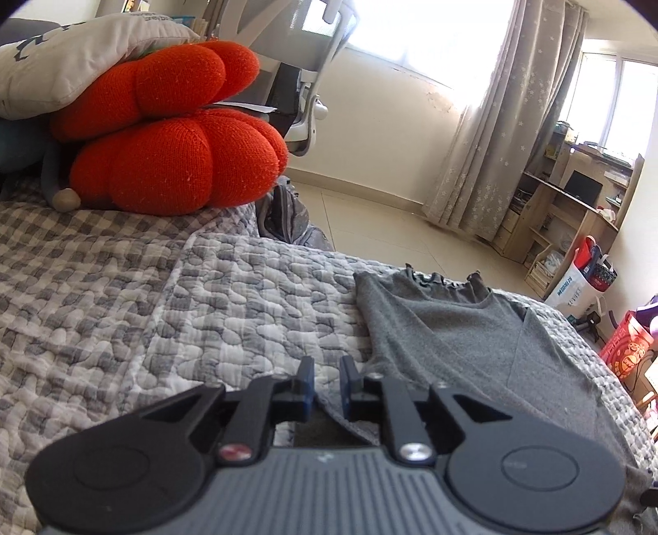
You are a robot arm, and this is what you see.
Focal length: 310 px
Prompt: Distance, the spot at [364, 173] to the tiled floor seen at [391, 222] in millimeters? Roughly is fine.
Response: ~494 millimetres

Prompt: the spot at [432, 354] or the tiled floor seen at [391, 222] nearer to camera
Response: The spot at [432, 354]

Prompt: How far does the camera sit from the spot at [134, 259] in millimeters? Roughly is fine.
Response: ~253 millimetres

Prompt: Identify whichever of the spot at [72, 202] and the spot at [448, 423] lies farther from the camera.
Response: The spot at [72, 202]

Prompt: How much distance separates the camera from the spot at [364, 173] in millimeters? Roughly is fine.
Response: ~2131 millimetres

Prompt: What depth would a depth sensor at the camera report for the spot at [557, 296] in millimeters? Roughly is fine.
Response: ~1501 millimetres

